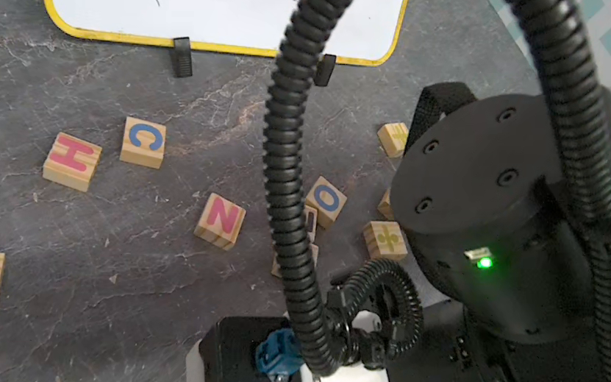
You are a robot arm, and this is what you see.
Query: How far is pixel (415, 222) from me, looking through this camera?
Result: 15.1cm
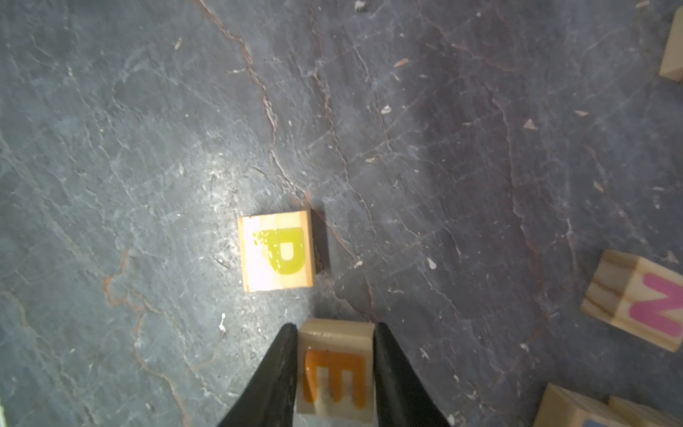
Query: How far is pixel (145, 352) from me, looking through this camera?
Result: 11.6cm
